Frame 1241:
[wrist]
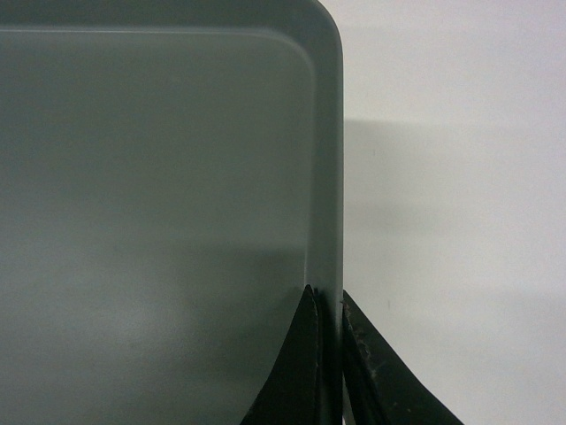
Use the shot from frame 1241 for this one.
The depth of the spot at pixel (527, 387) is 6.6 in.
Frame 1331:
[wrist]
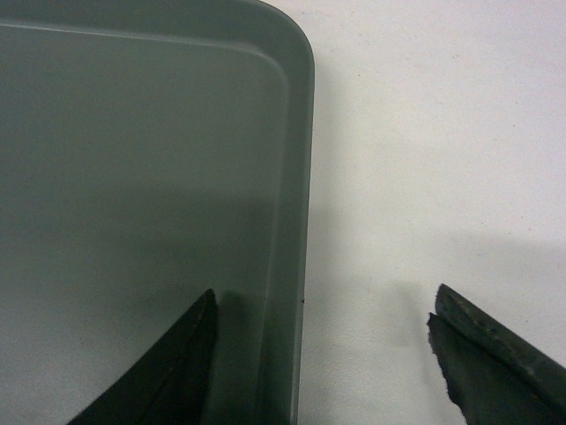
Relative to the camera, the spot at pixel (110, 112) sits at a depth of 5.2 in.
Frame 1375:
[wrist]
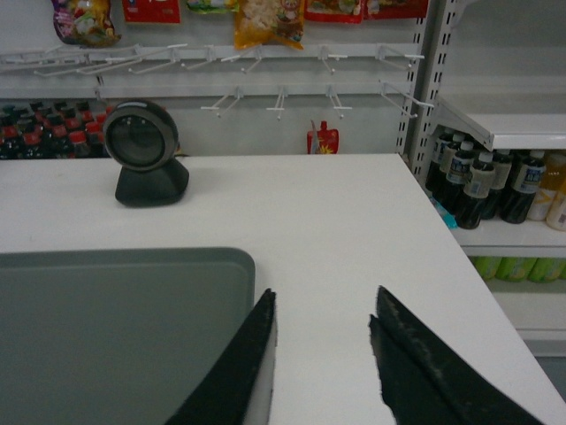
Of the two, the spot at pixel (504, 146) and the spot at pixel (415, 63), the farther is the spot at pixel (415, 63).
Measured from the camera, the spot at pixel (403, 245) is 17.1 in away.
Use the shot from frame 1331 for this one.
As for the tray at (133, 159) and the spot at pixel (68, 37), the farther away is the spot at pixel (68, 37).
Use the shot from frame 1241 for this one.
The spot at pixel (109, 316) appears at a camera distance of 4.1 in.
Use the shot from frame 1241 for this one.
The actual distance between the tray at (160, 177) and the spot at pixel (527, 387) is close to 7.5 in.
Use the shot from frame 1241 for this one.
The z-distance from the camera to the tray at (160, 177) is 4.7 in.
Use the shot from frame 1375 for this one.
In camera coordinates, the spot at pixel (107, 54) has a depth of 37.7 in.
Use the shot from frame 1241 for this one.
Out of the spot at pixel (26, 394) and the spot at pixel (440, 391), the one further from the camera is the spot at pixel (440, 391).
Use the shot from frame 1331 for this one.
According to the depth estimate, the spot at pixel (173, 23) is 5.6 in from the camera.
